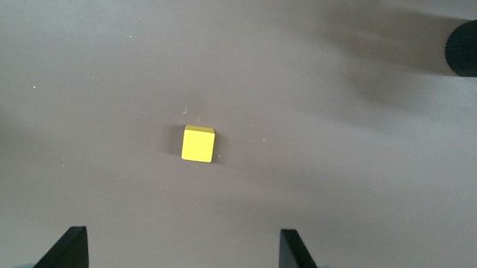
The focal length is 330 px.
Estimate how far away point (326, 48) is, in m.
0.56
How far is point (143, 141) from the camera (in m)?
0.59
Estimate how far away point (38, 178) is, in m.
0.60
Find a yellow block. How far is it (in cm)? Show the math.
Location: (198, 146)
Opposite edges: (196, 161), (200, 126)
Size in the image = √((200 − 196)² + (161 − 126)²) = 35 px
Actual size ≈ 5.7 cm
Distance = focal length × actual size / size in the image = 330 × 5.7 / 35 = 53.7 cm
